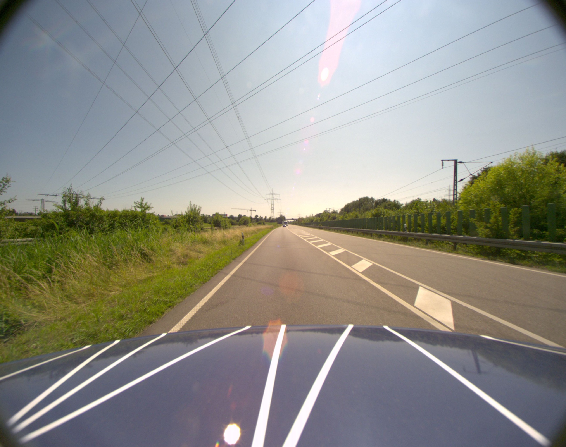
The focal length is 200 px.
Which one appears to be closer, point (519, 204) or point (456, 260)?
point (456, 260)

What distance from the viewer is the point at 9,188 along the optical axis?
32.4 feet

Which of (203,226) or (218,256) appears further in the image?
(203,226)

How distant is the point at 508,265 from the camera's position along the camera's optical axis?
677 centimetres

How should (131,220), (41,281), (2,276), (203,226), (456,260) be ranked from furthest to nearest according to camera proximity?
(203,226) > (131,220) > (456,260) > (41,281) > (2,276)

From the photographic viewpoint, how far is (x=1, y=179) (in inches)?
375

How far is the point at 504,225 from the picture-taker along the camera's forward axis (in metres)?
7.56

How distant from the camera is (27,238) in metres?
11.2

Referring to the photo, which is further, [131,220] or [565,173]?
[131,220]

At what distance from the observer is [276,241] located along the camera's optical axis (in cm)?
1864

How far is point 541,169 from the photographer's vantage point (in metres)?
9.20

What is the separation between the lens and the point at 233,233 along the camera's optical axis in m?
22.4

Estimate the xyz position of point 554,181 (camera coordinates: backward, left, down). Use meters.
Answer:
(-9.19, -12.48, -2.06)

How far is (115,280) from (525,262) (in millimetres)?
13445

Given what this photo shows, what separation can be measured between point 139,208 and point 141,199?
839 millimetres

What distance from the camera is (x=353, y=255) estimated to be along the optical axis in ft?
31.2

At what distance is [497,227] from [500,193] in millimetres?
4027

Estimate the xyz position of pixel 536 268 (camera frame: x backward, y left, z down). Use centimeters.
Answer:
(-623, -791, 134)

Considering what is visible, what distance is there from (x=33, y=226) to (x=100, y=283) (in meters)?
11.8

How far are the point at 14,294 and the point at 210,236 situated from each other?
36.2 ft

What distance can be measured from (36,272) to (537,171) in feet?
59.6

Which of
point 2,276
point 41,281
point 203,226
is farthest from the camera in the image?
point 203,226

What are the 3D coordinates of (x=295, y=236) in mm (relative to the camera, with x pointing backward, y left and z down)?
(-24321, -1399, 1259)
